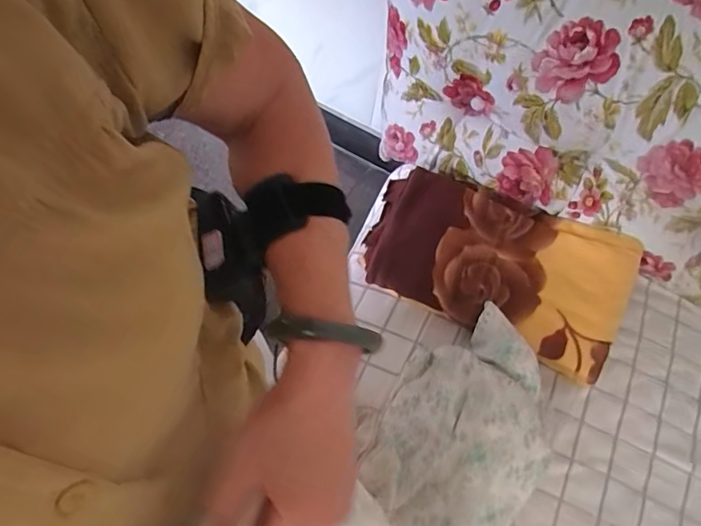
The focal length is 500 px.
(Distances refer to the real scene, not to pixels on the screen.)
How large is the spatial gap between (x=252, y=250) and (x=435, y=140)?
774 millimetres

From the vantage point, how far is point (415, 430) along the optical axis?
81.5 centimetres

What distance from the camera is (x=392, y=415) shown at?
2.701 feet

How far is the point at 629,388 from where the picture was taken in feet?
3.10

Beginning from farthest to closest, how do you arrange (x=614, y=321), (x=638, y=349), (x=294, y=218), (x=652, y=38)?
1. (x=638, y=349)
2. (x=614, y=321)
3. (x=652, y=38)
4. (x=294, y=218)

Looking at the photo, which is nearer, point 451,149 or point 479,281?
point 479,281

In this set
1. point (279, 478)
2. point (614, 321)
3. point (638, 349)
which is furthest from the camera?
point (638, 349)

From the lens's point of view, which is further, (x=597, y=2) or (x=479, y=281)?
(x=479, y=281)

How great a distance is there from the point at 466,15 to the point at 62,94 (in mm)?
792

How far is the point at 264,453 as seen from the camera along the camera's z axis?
0.842 feet

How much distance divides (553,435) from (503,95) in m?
0.61

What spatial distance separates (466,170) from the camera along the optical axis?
100.0cm

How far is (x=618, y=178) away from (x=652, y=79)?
0.607ft

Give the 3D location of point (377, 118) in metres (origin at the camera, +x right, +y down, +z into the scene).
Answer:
(0.080, -0.425, 1.464)

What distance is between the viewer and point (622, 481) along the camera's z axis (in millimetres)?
866

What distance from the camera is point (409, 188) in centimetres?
100.0

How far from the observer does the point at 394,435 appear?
2.607 feet

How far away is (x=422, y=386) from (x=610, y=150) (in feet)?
1.68

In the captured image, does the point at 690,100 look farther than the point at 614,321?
No

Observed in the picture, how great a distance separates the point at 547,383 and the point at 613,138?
1.464 ft

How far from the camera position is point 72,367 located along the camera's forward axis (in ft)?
0.52

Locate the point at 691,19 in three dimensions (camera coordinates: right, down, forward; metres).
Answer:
(0.507, -0.361, 0.739)

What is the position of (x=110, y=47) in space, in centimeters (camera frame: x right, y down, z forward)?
(-9.3, -8.3, 19.3)
